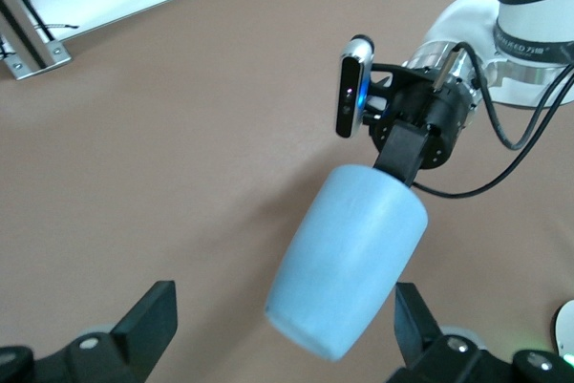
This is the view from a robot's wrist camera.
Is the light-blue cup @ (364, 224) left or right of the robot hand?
Right
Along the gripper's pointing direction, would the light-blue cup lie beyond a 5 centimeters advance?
No
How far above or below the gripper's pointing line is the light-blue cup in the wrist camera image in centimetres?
3.0 centimeters up
